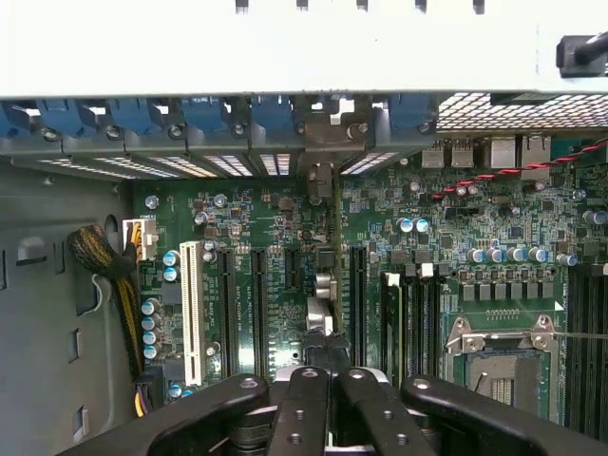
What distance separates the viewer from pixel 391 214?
0.771 feet

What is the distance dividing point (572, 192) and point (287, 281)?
19.2 cm

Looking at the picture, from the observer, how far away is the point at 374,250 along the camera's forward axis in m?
0.235

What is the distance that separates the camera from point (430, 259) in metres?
0.237

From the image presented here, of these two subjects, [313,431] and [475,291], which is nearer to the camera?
[313,431]

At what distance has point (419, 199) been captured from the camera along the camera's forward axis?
235 millimetres

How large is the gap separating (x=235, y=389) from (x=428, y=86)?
89mm

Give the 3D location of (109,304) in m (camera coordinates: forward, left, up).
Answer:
(0.208, 0.108, -0.040)

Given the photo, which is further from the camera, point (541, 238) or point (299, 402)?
point (541, 238)

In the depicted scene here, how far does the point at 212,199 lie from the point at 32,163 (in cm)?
10.5

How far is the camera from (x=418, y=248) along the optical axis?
23.7 centimetres

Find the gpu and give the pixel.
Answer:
(323,238)

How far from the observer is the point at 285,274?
0.761ft

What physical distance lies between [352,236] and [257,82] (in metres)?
0.163

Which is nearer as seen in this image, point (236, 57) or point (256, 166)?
point (236, 57)

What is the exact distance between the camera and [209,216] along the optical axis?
230mm

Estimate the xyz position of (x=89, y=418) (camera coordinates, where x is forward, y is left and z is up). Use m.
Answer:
(0.185, 0.107, -0.093)

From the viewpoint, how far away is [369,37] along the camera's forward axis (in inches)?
3.20
